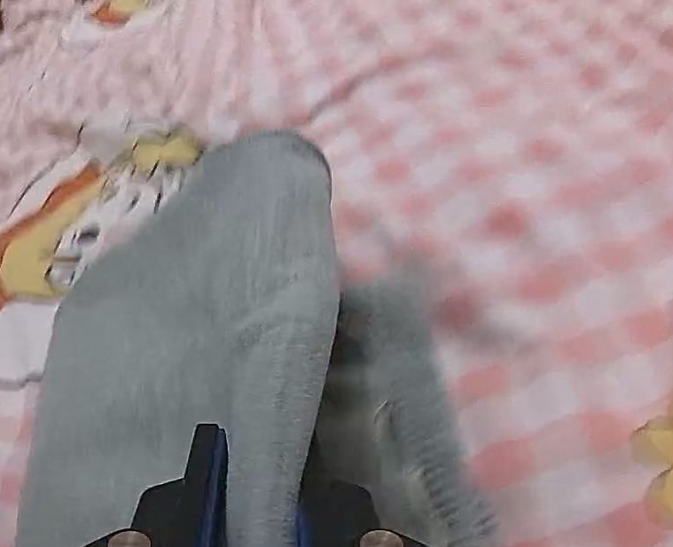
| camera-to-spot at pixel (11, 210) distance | 462 mm |
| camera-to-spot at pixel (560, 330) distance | 192 mm |
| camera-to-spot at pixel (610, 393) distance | 169 mm |
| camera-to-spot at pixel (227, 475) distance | 97 mm |
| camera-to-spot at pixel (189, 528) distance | 81 mm |
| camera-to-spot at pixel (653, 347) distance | 175 mm |
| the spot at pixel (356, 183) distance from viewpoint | 294 mm |
